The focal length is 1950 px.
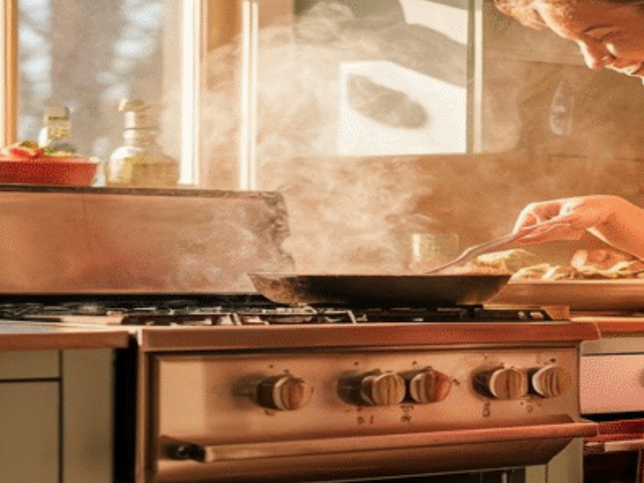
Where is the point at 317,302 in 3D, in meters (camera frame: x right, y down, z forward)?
(-0.01, 0.08, 2.62)

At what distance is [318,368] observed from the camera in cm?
235

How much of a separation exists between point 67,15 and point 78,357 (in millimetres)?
1231

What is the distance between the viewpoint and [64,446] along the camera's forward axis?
7.25ft

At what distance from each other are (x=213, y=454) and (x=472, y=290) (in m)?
0.54

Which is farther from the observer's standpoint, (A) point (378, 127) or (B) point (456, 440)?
(A) point (378, 127)

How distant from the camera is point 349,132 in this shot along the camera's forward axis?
3.39 metres

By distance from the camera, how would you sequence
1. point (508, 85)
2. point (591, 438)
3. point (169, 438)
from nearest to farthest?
point (169, 438) < point (591, 438) < point (508, 85)

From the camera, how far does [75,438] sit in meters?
2.22

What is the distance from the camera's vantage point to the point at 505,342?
2508 mm

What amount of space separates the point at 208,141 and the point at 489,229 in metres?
0.51

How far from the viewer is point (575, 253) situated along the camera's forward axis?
3272mm

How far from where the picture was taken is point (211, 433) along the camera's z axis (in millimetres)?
2261

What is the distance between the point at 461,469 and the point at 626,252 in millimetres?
609

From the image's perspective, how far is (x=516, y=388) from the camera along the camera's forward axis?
8.24 ft

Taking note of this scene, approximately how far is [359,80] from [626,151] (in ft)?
1.60

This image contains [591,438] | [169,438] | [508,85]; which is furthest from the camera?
[508,85]

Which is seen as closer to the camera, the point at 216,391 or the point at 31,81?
the point at 216,391

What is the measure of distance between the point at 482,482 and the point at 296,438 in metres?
0.43

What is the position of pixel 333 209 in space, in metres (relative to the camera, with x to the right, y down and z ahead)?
(0.02, -0.05, 3.35)

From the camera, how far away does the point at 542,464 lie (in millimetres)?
2608

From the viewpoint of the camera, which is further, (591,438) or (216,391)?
(591,438)

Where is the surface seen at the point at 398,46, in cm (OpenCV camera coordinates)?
(13, -33, 333)
